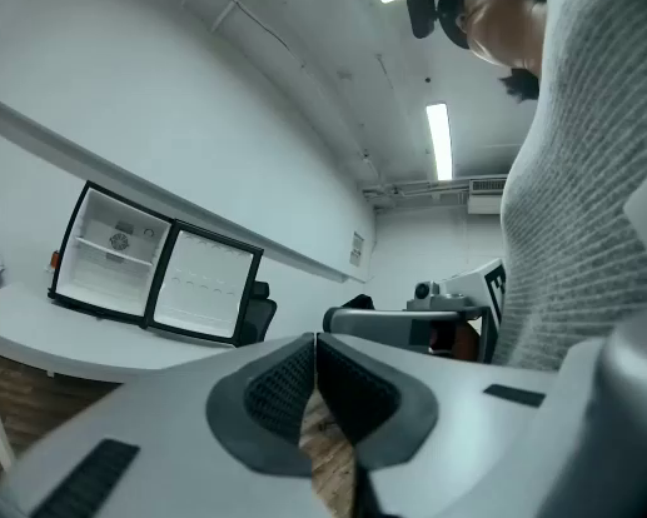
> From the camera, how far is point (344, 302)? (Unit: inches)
The distance from the camera to point (344, 302) is 123.8 in.
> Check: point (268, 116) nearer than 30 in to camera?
no
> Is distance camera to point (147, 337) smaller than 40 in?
yes
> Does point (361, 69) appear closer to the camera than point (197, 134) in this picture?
no
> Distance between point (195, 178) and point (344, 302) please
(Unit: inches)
The distance from point (195, 178) to point (344, 302) is 107.1 in.
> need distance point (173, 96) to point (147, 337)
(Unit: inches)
The distance separating point (173, 96) and point (147, 337) is roughly 62.8 in.
